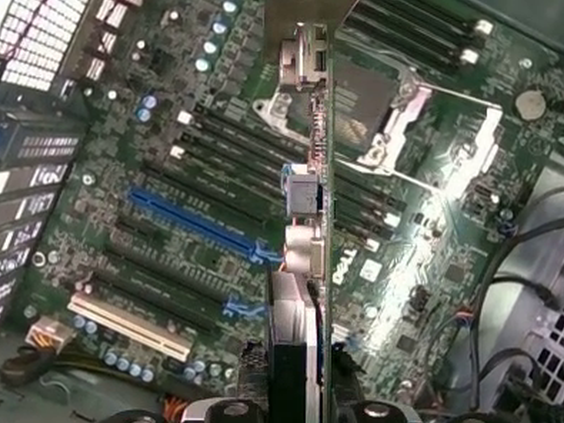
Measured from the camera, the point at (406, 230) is 38 cm away.
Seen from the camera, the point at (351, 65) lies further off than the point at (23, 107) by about 7 cm.
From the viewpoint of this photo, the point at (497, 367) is 39 cm away.
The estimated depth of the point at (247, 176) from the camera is 37 cm.
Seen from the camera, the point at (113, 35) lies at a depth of 34 cm.
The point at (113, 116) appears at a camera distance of 37 cm.
